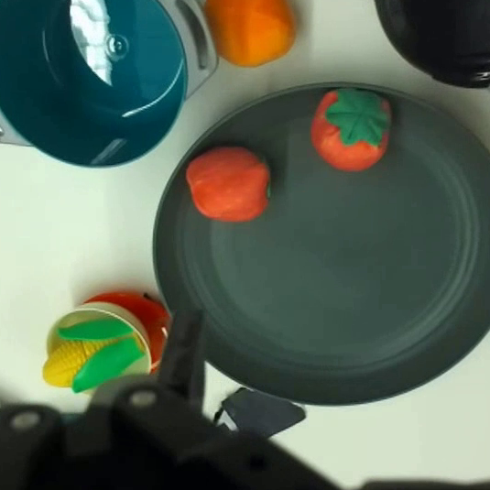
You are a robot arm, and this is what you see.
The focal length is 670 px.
> Take the shallow dark-grey round pan @ column 349, row 290 as the reference point: in the frame, is the red plush strawberry @ column 353, row 114 up or down from it? Return JSON.
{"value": "up"}
> Is the red plush strawberry @ column 353, row 114 too wide to fit in a gripper that opens to 20 mm? Return JSON.
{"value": true}
> Would the shallow dark-grey round pan @ column 349, row 290 need to be nudged right or left to be horizontally centred in the image? Return JSON.
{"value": "left"}
